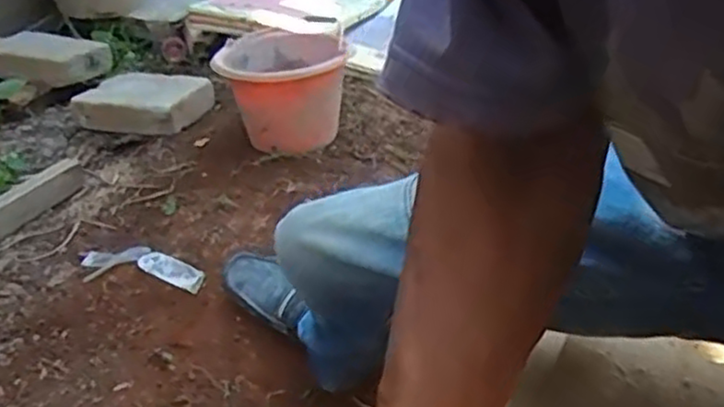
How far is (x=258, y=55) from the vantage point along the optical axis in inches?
63.25

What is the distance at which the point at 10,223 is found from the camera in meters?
1.230

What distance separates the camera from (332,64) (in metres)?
1.401

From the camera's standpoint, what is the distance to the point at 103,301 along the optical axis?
1063 mm

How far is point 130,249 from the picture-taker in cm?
113.5

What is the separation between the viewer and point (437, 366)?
0.912 ft

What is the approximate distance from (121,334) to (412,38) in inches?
34.04

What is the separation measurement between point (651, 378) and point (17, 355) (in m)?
0.817

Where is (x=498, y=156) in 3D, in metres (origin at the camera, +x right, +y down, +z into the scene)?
(0.058, -0.020, 0.301)

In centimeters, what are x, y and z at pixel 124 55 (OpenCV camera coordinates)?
(-65.8, -41.0, 198.5)

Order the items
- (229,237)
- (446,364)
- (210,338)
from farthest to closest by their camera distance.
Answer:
(229,237) → (210,338) → (446,364)

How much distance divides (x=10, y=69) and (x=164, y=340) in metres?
1.095

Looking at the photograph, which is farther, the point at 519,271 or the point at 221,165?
the point at 221,165

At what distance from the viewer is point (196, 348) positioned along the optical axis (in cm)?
100.2

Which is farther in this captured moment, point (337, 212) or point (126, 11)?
point (126, 11)

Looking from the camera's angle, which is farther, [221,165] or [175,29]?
[175,29]

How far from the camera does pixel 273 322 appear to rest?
1.021 metres

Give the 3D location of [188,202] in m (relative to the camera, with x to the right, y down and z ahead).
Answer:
(-0.312, -0.002, 1.287)

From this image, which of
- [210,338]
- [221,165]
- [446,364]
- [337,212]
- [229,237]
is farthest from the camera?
[221,165]

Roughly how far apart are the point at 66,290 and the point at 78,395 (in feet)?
0.675

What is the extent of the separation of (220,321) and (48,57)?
1.129 m

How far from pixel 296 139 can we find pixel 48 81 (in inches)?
28.87

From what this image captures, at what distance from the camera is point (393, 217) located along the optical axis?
0.548 m
